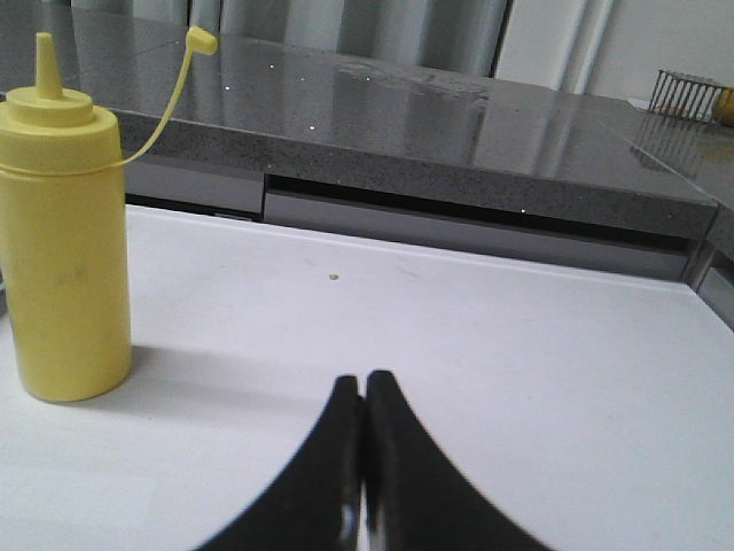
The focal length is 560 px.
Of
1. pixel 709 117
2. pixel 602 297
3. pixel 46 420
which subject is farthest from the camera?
pixel 709 117

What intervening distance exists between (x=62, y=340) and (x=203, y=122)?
29.8cm

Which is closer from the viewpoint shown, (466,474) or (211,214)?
(466,474)

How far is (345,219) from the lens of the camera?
1.959 ft

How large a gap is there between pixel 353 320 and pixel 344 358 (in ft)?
0.17

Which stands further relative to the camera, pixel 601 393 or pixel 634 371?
pixel 634 371

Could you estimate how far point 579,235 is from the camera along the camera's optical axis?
0.61 metres

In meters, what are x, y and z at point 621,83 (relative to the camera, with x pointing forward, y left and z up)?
(1.107, -0.500, 0.348)

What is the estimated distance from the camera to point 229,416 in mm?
347

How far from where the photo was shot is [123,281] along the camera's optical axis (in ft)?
1.08

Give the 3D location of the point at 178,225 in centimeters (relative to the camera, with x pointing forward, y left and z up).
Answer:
(55.9, 18.3, 3.6)

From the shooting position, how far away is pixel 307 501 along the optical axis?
7.1 centimetres

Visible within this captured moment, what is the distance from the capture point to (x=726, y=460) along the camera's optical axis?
1.240 ft

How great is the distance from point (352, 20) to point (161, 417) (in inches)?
36.80

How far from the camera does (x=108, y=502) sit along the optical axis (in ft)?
0.93

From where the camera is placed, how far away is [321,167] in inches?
21.80

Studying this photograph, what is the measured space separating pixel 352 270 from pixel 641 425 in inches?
10.48
